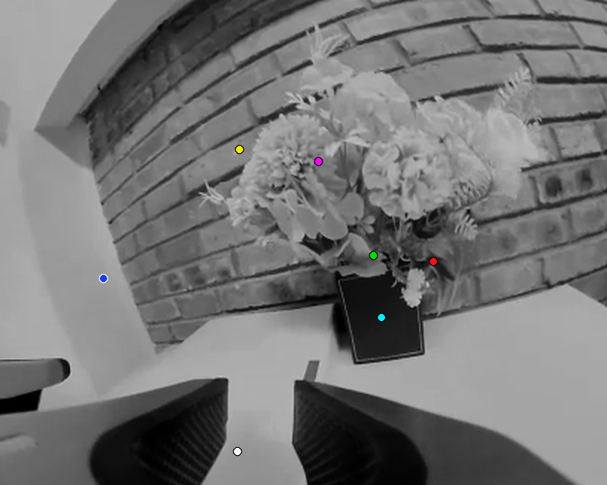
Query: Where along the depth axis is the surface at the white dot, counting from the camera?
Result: Approximately 11.1 cm.
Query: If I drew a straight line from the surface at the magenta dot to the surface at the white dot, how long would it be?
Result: That's roughly 19.8 cm.
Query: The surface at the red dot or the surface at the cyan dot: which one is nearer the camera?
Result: Looks like the surface at the red dot.
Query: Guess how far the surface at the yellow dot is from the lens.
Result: The depth is 34.7 cm.
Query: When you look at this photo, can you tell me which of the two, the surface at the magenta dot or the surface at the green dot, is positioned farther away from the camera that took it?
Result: The surface at the green dot, it's more distant.
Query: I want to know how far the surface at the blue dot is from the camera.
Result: That's 41.6 cm.
